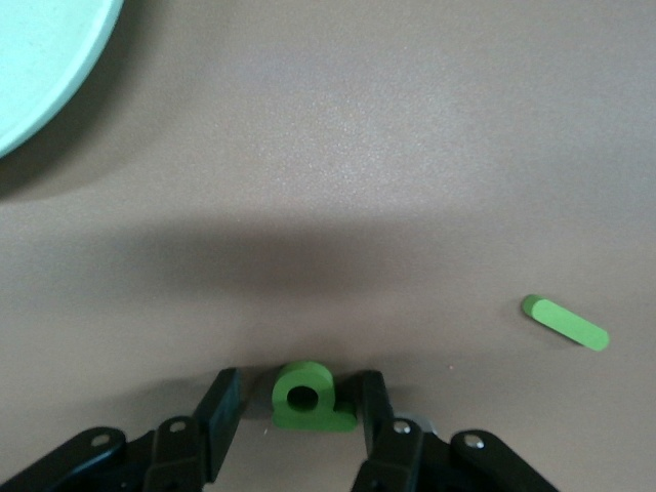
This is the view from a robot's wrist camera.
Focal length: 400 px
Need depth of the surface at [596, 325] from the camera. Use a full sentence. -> From the lens, the surface at [596, 325] is about 153 mm away.
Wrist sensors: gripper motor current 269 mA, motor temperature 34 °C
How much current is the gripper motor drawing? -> The gripper motor is drawing 269 mA.
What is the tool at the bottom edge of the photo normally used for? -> Grasping and moving things
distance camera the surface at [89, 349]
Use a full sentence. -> In this image, the depth of the surface at [89, 349] is roughly 152 mm.
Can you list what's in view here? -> Black gripper fingers, green piece with a hole, green bar, pale turquoise round object, plain surface
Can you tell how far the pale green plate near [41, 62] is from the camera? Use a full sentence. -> The pale green plate near [41, 62] lies at roughly 131 mm from the camera.
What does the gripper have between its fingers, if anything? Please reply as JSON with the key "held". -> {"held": "green piece with a round hole"}
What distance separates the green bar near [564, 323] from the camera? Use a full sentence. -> The range from the camera to the green bar near [564, 323] is 146 mm.
